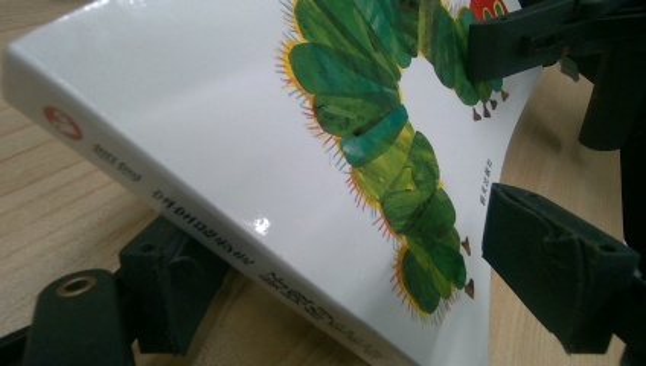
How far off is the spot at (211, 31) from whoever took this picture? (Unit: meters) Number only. 0.065
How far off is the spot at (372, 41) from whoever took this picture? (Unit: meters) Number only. 0.094
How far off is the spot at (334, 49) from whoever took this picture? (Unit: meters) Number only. 0.083
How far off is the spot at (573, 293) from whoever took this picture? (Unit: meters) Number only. 0.064
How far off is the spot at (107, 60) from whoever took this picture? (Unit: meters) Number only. 0.052
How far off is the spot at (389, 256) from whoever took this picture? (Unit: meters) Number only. 0.080
